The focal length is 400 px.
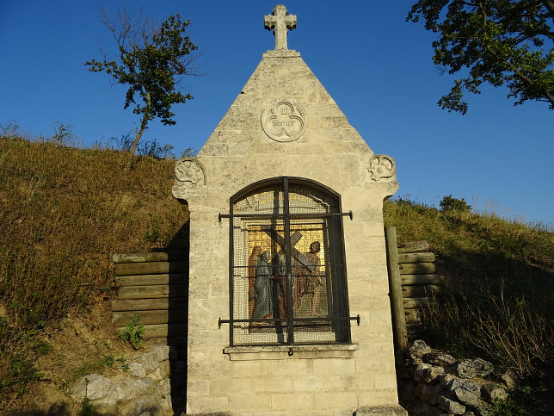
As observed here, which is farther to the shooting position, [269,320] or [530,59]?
[530,59]

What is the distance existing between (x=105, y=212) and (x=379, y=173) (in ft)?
23.0

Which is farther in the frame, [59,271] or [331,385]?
[59,271]

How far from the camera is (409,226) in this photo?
11.5m

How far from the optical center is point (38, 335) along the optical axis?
588cm

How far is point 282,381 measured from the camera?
205 inches

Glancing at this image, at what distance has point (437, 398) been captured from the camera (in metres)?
5.42

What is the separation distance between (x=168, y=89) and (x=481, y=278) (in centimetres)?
1174

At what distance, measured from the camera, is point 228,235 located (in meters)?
5.62

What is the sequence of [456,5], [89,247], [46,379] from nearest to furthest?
[46,379] → [89,247] → [456,5]

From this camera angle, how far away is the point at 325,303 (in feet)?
19.2

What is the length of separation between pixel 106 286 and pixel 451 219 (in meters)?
10.5

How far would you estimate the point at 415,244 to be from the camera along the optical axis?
8.26 metres

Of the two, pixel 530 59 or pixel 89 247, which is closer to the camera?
pixel 89 247

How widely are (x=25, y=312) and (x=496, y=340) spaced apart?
6.95m

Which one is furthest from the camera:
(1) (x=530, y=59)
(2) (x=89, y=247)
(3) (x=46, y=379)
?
(1) (x=530, y=59)

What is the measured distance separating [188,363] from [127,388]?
1.11m

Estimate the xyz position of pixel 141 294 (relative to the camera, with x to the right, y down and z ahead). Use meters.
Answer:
(-2.53, 1.62, 7.43)

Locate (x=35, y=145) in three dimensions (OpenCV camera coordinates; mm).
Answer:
(-7992, -2051, 13195)

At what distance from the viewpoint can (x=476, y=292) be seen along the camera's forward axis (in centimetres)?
798

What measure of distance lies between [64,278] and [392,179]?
5717 mm

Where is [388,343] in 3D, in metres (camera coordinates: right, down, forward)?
(1.50, 1.82, 5.36)

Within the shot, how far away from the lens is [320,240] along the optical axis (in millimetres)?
6148
